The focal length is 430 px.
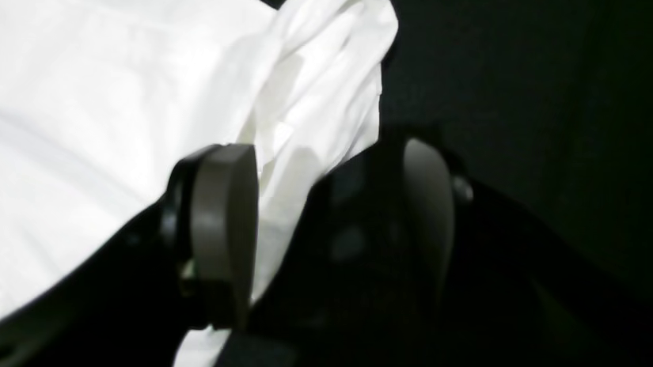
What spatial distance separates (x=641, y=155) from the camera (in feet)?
0.760

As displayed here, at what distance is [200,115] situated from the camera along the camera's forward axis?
0.657 feet

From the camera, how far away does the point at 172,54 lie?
21.1 centimetres

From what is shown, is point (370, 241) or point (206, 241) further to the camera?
point (370, 241)

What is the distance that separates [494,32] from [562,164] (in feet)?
0.259

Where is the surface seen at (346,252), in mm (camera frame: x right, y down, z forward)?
(10, 35, 218)

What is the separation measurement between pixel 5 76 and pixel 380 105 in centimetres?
18.4

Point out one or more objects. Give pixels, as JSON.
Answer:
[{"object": "t-shirt", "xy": [332, 44]}]

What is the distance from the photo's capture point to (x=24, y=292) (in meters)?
0.199

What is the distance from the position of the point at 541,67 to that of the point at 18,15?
0.875 ft

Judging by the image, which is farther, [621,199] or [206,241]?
[621,199]

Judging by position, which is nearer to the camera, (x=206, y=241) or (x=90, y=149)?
(x=206, y=241)

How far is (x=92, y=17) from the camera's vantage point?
0.696 feet

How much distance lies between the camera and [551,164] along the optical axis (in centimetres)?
22.8

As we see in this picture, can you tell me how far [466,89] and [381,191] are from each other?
2.80 inches

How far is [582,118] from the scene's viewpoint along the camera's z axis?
9.09 inches

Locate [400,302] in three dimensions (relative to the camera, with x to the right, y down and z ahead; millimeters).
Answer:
(37, 60, 218)

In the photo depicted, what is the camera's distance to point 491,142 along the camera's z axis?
0.227m
